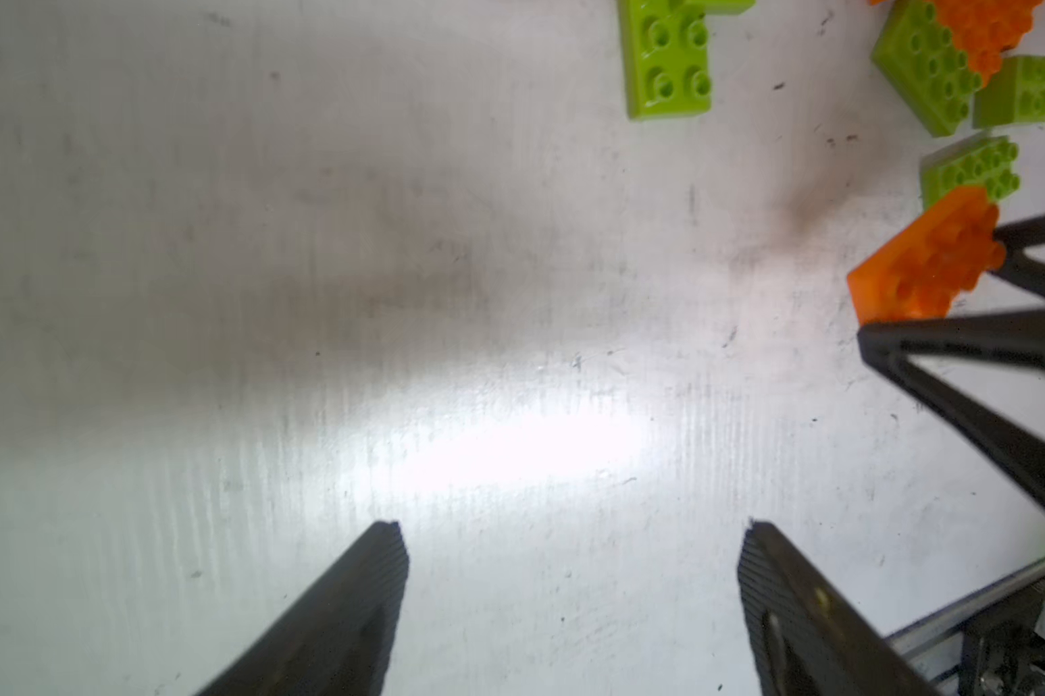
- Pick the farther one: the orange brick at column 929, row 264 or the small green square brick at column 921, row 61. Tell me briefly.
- The small green square brick lies farther out.
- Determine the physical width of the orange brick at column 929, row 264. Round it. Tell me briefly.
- Maybe 3 centimetres.
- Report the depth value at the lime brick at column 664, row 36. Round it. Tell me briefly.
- 16 centimetres.
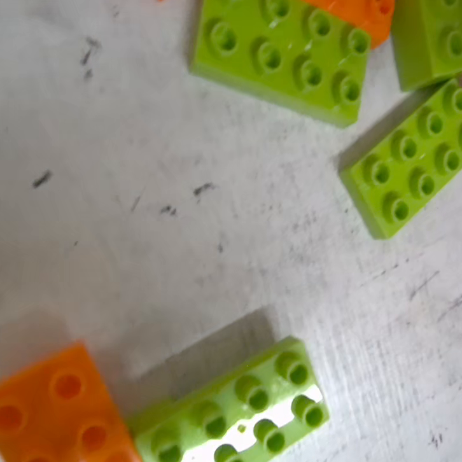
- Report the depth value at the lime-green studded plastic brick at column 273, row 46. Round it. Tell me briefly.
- 14 centimetres.
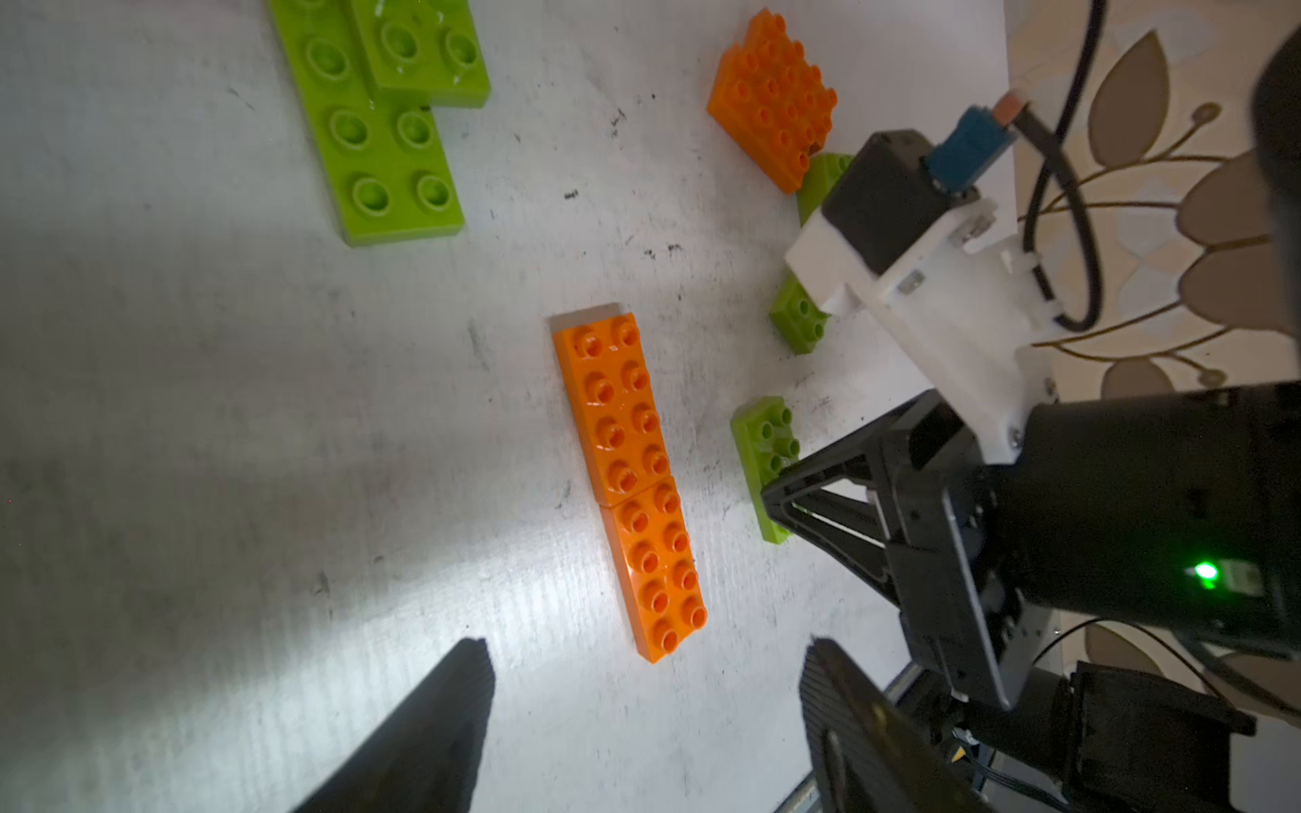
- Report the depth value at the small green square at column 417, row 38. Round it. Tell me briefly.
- 12 centimetres.
